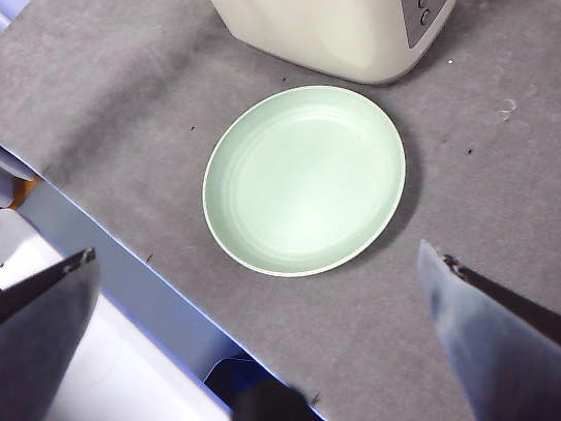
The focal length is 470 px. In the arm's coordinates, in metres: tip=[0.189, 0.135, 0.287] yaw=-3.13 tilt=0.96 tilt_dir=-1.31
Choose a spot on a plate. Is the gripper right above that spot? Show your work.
Plate: at (305, 179)
Where the gripper would land: (377, 386)
Error right in the image ≈ -0.046 m
Error up in the image ≈ 0.184 m
Image right, in the arm's axes = (cos(yaw), sin(yaw)) = (cos(-3.13), sin(-3.13)) = (-1.000, -0.012)
Image up, in the arm's axes = (-sin(yaw), cos(yaw)) = (0.012, -1.000)
Move = error right · image right + error up · image up = -0.046 · (-1.000, -0.012) + 0.184 · (0.012, -1.000) = (0.048, -0.183) m
Goal = tip + move = (0.189, 0.135) + (0.048, -0.183) = (0.237, -0.048) m
Distance to move = √(0.048² + (-0.183)²) = 0.189 m
Lined up (within 0.02 m)? 0.189 ≥ 0.02, so no
